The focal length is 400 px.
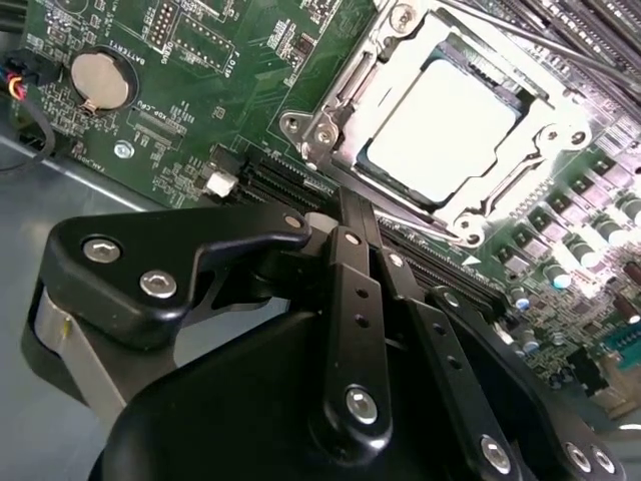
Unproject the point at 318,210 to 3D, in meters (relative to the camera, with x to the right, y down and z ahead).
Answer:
(0.000, -0.011, 0.166)

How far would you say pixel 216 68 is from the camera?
142 millimetres

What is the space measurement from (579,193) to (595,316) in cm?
8.0

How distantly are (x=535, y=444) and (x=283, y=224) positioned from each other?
0.08 metres

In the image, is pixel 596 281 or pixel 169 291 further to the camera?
pixel 596 281

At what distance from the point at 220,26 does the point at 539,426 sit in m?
0.15

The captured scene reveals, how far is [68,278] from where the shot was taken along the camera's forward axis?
0.07 meters

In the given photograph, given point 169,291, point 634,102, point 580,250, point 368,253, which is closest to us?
point 169,291

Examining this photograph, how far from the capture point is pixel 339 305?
8.3 cm

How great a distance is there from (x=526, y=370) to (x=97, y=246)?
0.330ft

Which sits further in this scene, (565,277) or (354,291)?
(565,277)

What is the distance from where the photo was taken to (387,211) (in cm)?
17.0

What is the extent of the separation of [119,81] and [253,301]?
9.5cm

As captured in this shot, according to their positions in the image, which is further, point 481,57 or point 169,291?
point 481,57

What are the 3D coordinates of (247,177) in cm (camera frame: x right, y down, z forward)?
(-2.7, -2.3, 15.2)

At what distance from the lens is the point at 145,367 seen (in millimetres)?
68

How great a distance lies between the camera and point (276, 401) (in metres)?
0.07

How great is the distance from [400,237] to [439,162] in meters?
0.04

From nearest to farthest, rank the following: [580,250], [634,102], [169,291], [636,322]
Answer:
[169,291], [634,102], [580,250], [636,322]

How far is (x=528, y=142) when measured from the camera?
0.15m

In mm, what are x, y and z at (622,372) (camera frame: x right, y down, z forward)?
(156, 69, 202)

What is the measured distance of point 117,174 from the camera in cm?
16.7

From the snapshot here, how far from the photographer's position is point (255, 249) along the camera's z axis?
10.0cm
